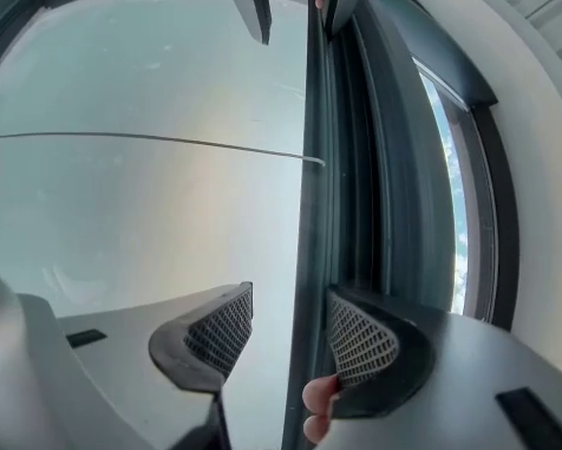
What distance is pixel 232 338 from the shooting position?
0.092 m

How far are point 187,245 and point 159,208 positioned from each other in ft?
0.155

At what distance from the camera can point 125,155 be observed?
0.159m

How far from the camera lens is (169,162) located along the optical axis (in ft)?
0.547

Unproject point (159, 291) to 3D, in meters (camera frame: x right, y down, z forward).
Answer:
(-0.126, 0.072, 0.166)

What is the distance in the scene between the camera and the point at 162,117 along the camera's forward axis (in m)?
0.165

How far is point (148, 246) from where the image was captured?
6.41 inches

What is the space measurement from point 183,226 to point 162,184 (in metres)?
0.050

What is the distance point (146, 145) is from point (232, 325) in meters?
0.201

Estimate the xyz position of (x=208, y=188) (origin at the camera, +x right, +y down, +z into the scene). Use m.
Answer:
(-0.076, -0.037, 0.176)

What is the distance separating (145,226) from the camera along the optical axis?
0.532ft

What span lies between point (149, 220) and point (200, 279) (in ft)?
0.262

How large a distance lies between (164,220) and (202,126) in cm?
11.1

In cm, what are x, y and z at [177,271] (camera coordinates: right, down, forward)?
(-10.4, 4.9, 16.7)

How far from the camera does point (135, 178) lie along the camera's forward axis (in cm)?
15.9

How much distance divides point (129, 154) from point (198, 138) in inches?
3.40

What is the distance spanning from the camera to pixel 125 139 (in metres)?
0.160

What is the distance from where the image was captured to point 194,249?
6.67 inches
